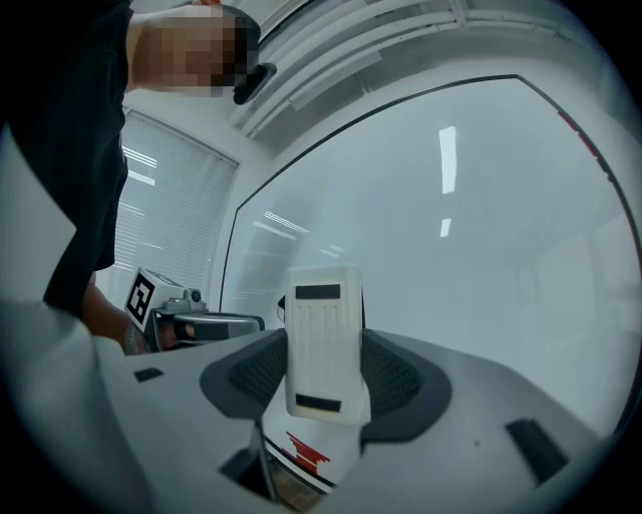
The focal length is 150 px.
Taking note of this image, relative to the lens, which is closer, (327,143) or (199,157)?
(327,143)

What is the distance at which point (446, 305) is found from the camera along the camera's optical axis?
6.11 inches

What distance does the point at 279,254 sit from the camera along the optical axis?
0.390 metres

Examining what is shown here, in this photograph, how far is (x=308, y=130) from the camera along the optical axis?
1.176m

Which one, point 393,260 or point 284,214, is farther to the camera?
point 284,214

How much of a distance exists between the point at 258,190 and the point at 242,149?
1018mm

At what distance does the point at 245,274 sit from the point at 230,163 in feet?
3.994

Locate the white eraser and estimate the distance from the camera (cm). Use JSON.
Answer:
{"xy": [323, 340], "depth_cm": 9.1}

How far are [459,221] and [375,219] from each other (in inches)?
5.13

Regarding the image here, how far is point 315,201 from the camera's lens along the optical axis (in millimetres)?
358

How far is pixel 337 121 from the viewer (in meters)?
0.925

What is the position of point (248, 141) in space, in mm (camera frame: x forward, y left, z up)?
(1235, 759, 1166)

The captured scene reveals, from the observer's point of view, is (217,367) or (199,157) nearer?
(217,367)

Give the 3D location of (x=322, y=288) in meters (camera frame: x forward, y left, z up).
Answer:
(0.101, 0.000, -0.022)

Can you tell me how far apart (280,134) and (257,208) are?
65.05 inches

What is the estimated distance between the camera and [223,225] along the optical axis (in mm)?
1025

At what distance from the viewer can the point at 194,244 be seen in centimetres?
87.1

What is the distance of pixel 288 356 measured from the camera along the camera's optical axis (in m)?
0.092

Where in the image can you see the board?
(482,231)
